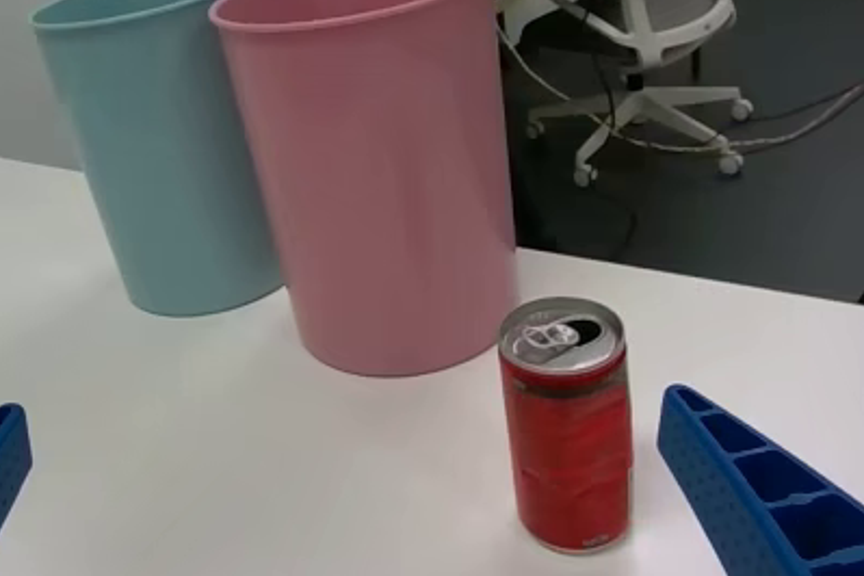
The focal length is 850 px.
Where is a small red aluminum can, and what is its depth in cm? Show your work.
Position in the image: (568, 427)
Opposite edges: (558, 297), (577, 554)
Size in pixels = sqrt((577 - 558)**2 + (554 - 297)**2) = 258 px
Actual size ~ 11.2 cm
Depth = focal length * actual size / size in pixels = 850 * 11.2 / 258 = 36.9 cm
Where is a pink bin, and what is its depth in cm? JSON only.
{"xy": [382, 154], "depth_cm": 44.5}
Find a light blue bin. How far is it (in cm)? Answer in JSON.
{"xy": [159, 133], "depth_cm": 55.0}
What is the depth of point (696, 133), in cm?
247.6
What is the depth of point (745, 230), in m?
2.161
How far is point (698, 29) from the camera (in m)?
2.357
